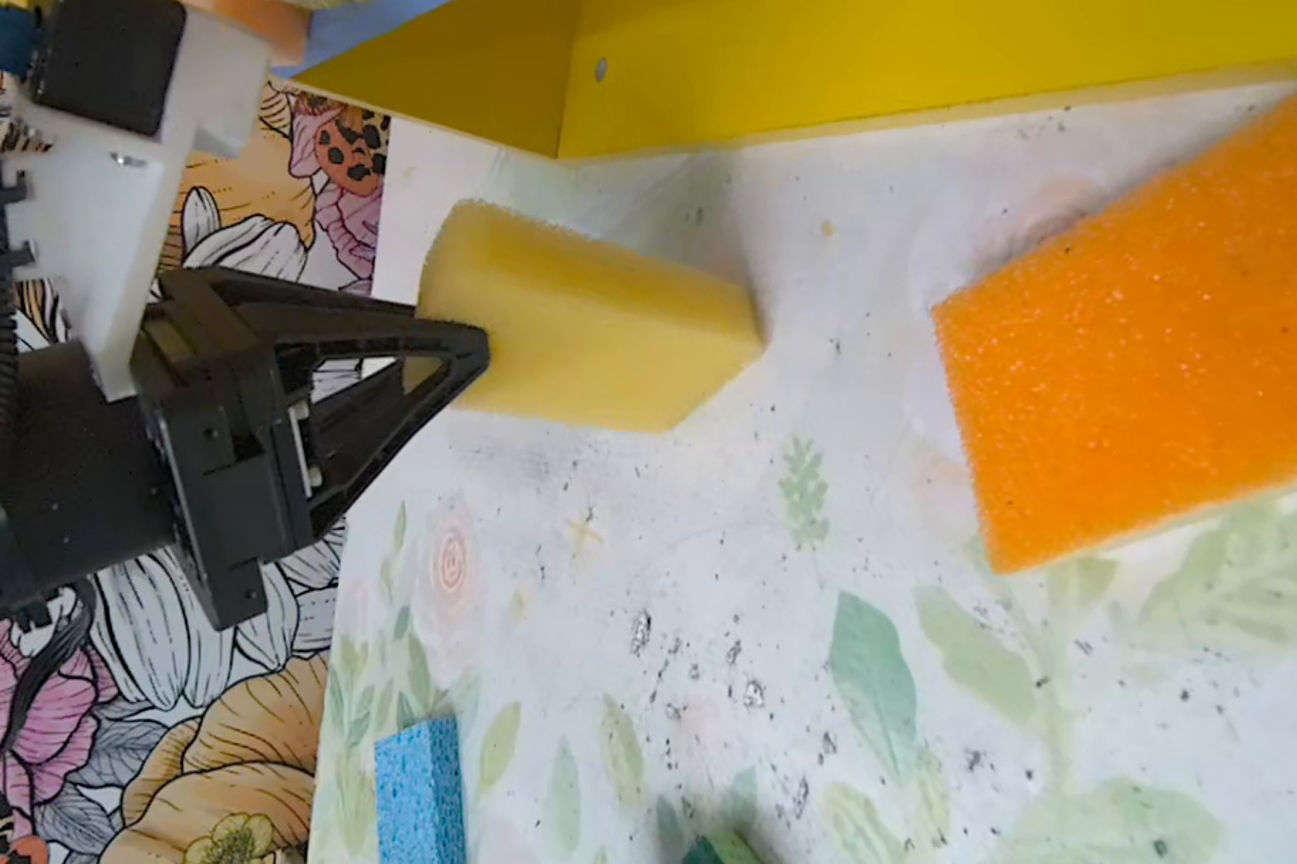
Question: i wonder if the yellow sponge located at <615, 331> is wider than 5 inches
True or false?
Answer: False

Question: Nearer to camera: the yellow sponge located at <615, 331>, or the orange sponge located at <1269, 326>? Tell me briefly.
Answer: The orange sponge is in front.

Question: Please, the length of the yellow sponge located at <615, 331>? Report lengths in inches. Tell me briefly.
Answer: I'd put the yellow sponge located at <615, 331> at 4.4 inches.

